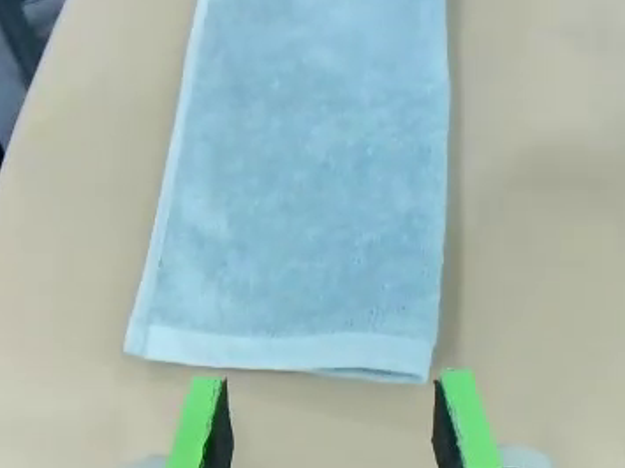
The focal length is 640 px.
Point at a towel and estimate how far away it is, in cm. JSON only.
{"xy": [296, 252], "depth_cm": 36.0}
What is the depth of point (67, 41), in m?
0.437
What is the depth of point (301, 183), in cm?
37.7
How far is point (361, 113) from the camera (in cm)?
39.6
